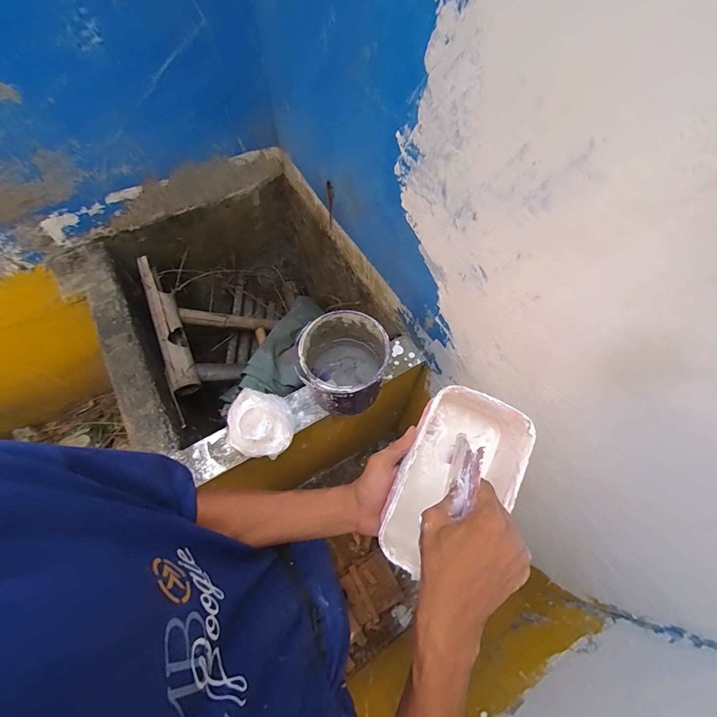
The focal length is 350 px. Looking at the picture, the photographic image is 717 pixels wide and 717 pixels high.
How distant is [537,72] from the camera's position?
0.358 m

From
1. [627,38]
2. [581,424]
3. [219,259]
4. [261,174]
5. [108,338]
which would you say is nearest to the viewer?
[627,38]

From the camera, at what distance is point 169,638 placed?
0.236 m

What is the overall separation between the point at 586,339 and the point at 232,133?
45.61 inches

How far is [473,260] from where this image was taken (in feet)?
1.873

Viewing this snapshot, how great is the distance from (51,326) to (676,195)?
1.801 metres

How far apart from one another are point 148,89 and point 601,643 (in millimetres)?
1583

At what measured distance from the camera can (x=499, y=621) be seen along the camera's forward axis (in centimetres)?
91.6

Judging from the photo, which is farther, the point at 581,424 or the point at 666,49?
the point at 581,424

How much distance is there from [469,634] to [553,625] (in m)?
0.736

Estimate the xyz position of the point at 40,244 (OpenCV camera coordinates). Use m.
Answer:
(-0.922, -0.331, 1.021)

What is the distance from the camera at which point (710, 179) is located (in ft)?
0.907

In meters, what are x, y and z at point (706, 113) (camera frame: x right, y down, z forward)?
(0.258, -0.182, 0.261)

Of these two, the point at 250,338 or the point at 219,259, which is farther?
the point at 250,338

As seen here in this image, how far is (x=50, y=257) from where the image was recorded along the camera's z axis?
3.495 feet

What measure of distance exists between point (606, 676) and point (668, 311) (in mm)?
600

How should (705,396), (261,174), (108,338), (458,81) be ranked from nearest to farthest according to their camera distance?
1. (705,396)
2. (458,81)
3. (108,338)
4. (261,174)

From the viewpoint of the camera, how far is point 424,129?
1.773 feet

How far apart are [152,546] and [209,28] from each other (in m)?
1.185

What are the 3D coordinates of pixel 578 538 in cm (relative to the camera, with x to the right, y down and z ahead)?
(40.3, 33.1, 64.5)

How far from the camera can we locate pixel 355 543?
1.413 m

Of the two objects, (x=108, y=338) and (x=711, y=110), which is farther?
(x=108, y=338)

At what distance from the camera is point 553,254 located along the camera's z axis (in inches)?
17.26
